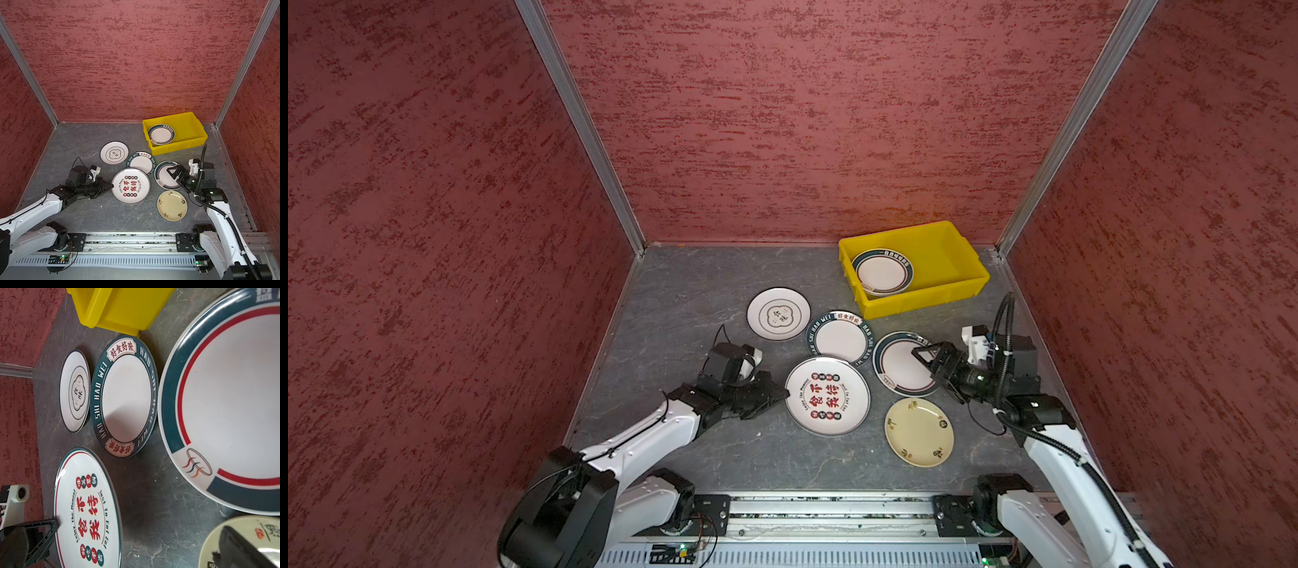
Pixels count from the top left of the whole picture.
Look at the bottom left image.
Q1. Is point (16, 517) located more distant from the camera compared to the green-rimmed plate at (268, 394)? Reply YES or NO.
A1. YES.

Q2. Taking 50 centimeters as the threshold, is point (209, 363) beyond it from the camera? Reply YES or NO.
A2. NO.

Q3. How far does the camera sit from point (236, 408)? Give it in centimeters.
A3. Its depth is about 19.5 centimeters.

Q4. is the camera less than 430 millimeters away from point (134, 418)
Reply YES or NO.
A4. YES.

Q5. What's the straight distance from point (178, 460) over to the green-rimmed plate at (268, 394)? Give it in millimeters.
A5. Close to 104 millimeters.

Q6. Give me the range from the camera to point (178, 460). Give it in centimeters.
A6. 23.1 centimeters.

